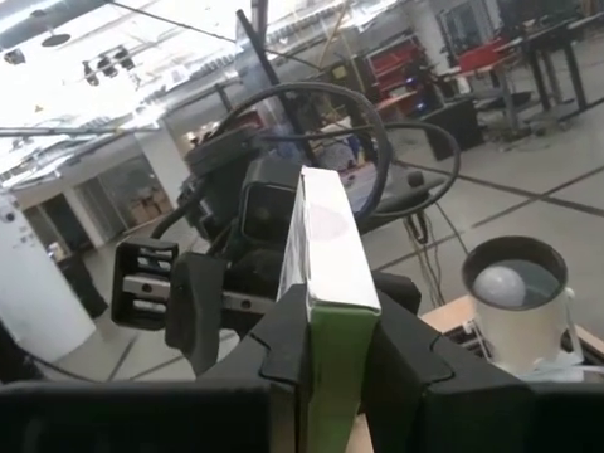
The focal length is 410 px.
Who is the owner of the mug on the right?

The owner of the mug cannot be determined from the photograph.

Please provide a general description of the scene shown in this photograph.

The photograph shows a tilted view of a large indoor workspace with a light-coloured floor marked by dark lines. In the foreground, dark gripper fingers are positioned around a white and green box-shaped object, with black mechanical equipment and looping cables behind it. A mug stands to the right, and desks and other equipment are visible in the background.

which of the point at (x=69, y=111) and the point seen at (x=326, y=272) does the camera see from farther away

point at (x=69, y=111)

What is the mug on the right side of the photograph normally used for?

Holding beverages for drinking.

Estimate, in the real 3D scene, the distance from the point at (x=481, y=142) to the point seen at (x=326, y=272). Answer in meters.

4.25

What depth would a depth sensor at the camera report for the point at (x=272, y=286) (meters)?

0.26

